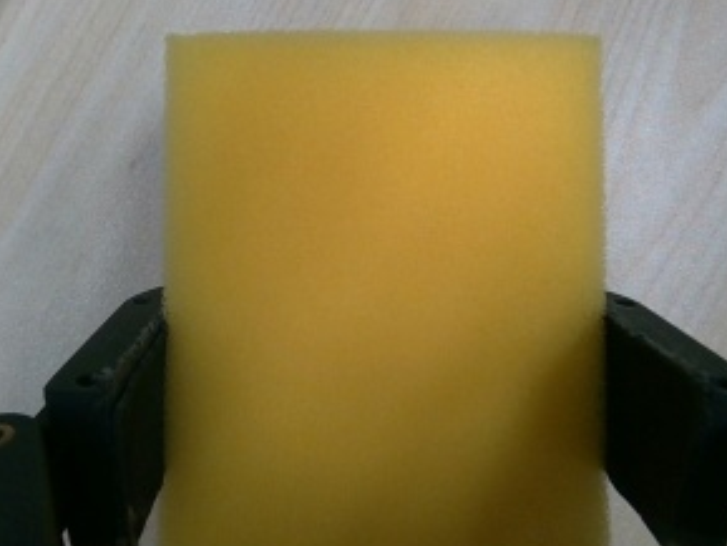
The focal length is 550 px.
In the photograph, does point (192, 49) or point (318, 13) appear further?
point (318, 13)

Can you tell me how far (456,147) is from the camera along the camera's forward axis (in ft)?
0.246

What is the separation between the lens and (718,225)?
0.416ft

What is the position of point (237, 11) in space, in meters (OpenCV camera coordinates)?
(-0.028, -0.058, 0.119)

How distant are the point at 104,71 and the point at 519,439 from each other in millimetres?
110

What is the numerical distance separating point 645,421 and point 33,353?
11.3 centimetres

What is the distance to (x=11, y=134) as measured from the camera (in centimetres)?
11.3

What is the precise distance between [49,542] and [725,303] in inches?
5.33

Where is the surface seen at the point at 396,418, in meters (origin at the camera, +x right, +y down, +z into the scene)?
(0.004, 0.020, 0.076)

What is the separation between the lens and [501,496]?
0.077 m

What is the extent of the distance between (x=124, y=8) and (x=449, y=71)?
8.3 cm

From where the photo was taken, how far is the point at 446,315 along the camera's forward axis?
0.076 metres

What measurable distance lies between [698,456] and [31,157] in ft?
0.424

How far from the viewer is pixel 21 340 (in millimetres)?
110

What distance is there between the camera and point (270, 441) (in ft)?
0.246

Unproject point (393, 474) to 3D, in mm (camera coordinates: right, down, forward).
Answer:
(4, 28, 76)

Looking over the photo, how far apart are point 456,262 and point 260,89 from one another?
3.5 centimetres

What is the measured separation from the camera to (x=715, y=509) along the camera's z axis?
7.0 centimetres

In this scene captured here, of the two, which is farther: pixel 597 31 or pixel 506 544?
pixel 597 31

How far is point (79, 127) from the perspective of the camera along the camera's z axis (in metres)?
0.114

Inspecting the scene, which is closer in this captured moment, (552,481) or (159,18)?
(552,481)
